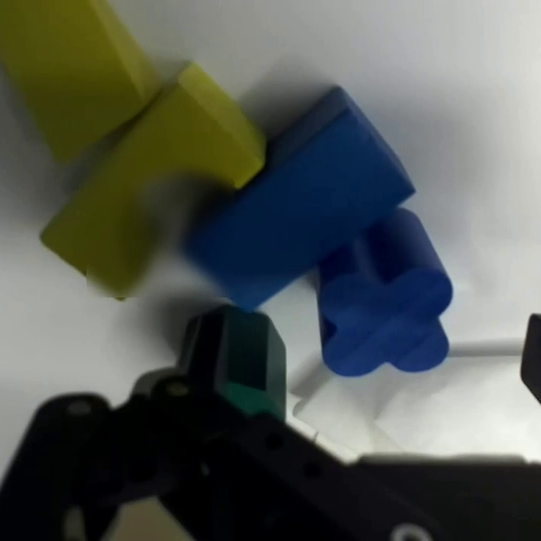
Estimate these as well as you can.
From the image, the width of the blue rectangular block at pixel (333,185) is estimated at 0.027 m.
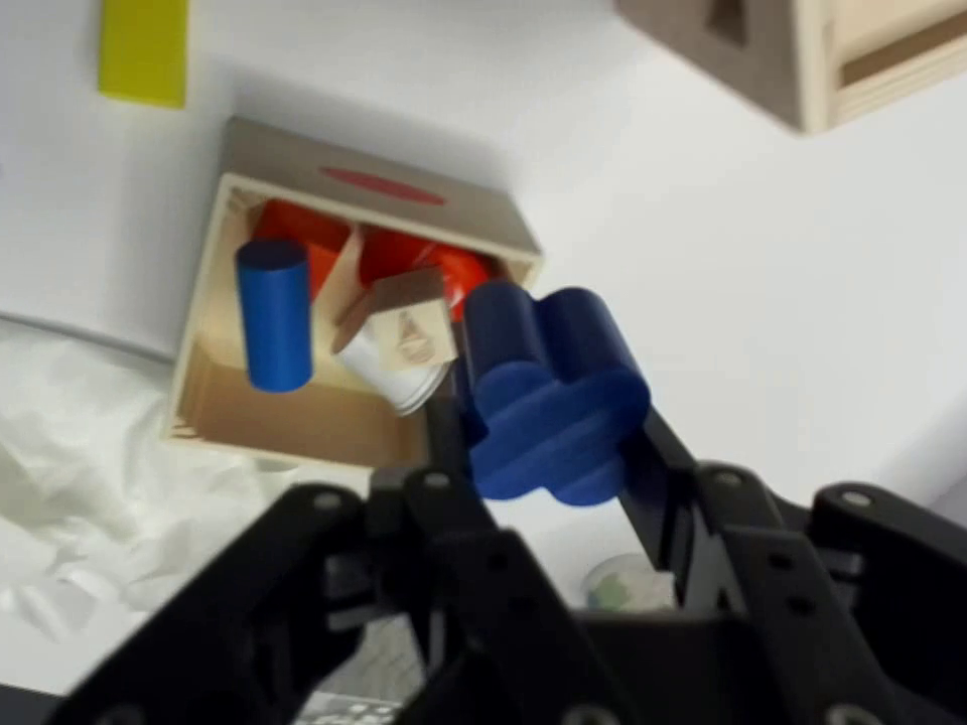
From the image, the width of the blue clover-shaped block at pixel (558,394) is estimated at 0.037 m.
